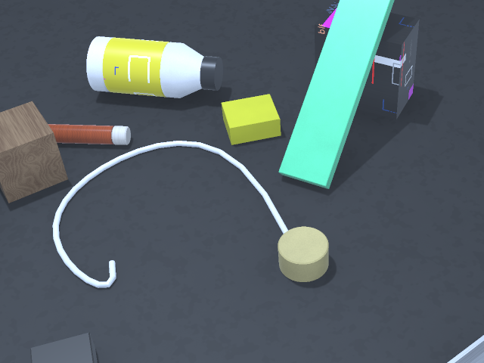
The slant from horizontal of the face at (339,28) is 37°.
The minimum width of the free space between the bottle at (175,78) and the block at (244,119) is 2.2 centimetres.
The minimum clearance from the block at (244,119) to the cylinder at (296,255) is 12.8 centimetres.
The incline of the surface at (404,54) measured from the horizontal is 90°.
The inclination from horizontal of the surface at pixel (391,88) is 90°.
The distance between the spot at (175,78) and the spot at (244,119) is 7.6 centimetres.
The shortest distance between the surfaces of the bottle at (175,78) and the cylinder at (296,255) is 18.8 centimetres.
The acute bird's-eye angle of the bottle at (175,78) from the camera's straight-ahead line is 73°.
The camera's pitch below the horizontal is 43°.
